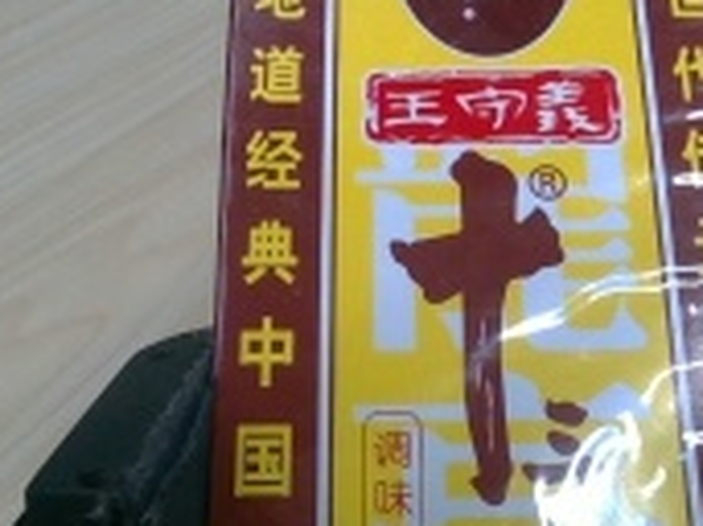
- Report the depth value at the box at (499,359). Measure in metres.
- 0.083 m
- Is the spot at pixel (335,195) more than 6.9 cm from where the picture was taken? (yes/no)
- Yes
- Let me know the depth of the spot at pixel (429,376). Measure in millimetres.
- 82 mm
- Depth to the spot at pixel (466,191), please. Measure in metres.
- 0.089 m
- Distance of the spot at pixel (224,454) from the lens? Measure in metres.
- 0.081 m
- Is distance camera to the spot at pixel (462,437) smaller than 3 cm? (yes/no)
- No
